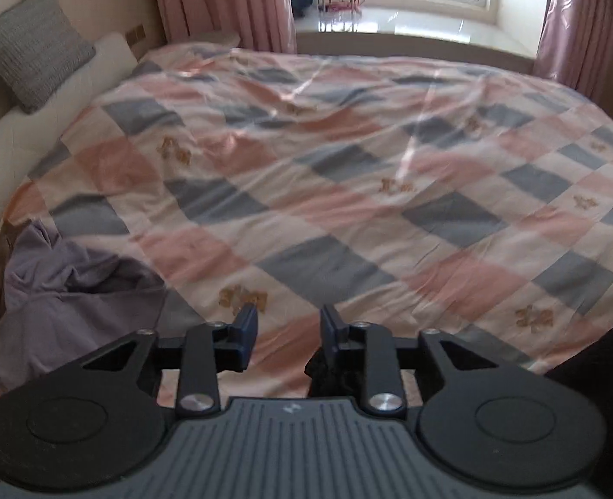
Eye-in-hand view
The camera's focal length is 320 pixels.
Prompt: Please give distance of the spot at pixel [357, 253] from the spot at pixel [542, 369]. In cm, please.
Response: 36 cm.

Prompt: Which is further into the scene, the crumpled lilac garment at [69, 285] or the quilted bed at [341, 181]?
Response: The quilted bed.

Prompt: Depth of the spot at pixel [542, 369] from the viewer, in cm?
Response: 36 cm.

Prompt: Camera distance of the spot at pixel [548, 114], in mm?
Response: 747 mm.

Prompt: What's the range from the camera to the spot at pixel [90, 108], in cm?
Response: 55 cm.

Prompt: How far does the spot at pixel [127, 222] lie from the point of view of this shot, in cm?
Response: 50 cm.

